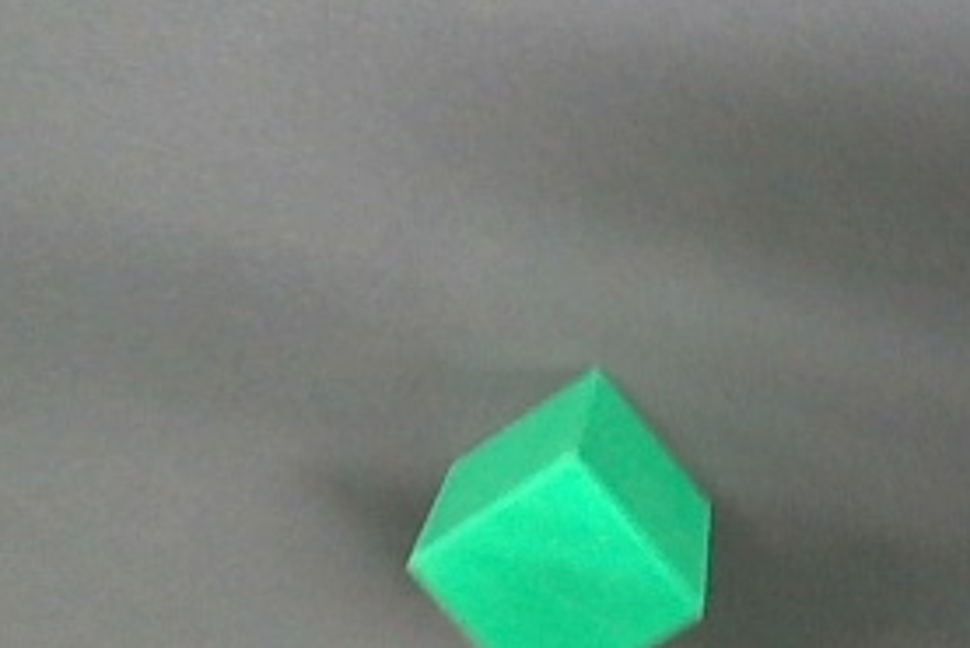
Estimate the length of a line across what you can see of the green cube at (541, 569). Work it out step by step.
Real span ≈ 4.7 cm
Edge pixels: (462, 633), (677, 459)
Span in the image = √((677 − 462)² + (633 − 459)²) = 277 px
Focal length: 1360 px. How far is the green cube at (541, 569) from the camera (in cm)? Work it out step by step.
Depth = focal length × real span ÷ span in the image = 1360 × 4.7 ÷ 277 = 23.1 cm
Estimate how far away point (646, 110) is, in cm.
22.6
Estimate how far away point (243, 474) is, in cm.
25.0
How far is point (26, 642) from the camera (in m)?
0.263
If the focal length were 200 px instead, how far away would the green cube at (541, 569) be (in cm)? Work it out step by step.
Depth = focal length × real span ÷ span in the image = 200 × 4.7 ÷ 277 = 3.4 cm
